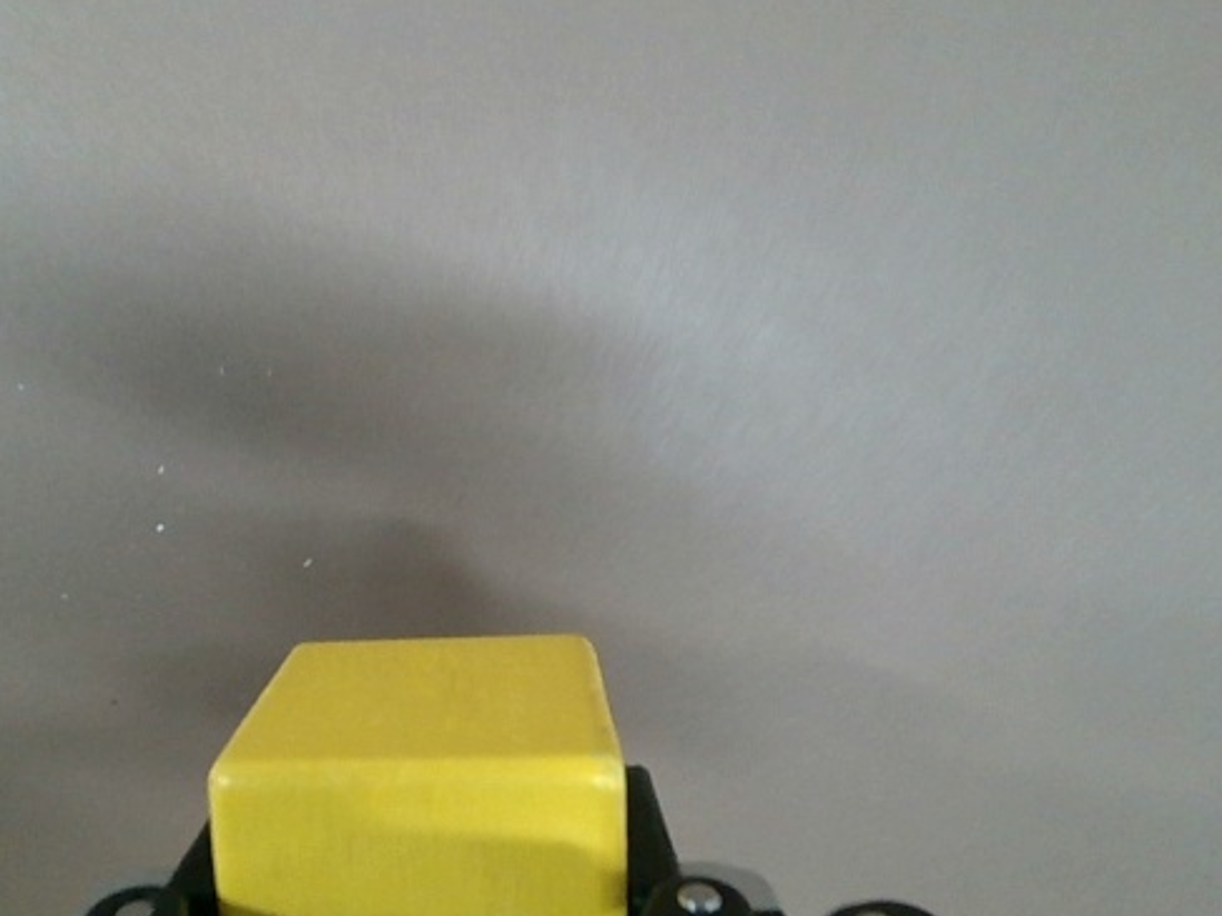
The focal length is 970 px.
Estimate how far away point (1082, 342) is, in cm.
22.8
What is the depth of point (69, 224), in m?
0.227
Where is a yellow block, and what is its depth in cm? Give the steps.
Position in the image: (420, 791)
Edge pixels: (214, 858), (623, 858)
Size in pixels = 623 - 214 = 409 px
Real size ≈ 4.9 cm
Distance = focal length · real size / size in pixels = 970 · 4.9 / 409 = 11.6 cm
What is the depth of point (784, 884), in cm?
24.8
